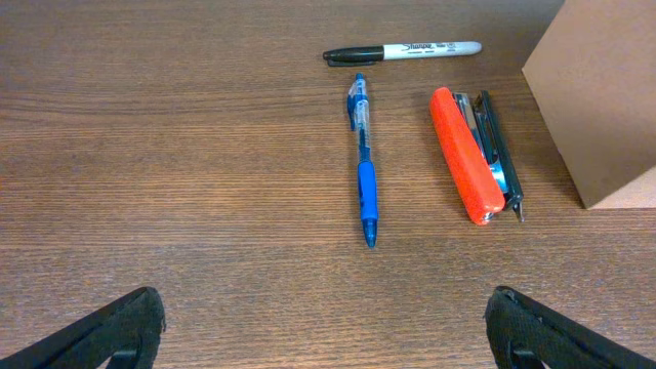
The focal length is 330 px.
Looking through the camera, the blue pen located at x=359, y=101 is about twenty-five centimetres away.
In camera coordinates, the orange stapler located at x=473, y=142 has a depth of twenty-two centimetres.
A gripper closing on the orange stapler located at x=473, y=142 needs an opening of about four centimetres.
